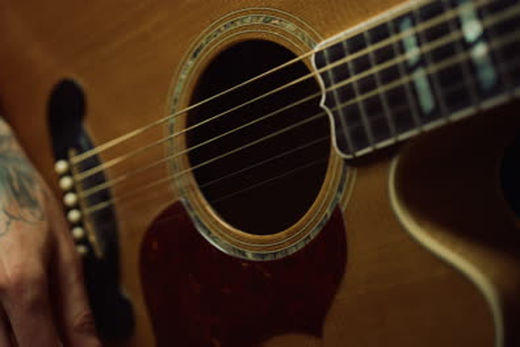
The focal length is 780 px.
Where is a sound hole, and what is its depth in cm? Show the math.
Pixel: (263, 147)
Edges: (250, 41), (267, 234)
Size in pixels = sqrt((267 - 250)^2 + (234 - 41)^2) = 194 px
Actual size: about 10.1 cm
Depth = focal length * actual size / size in pixels = 780 * 10.1 / 194 = 40.6 cm
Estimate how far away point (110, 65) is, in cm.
45.9
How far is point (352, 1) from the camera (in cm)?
35.4
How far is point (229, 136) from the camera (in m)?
0.419
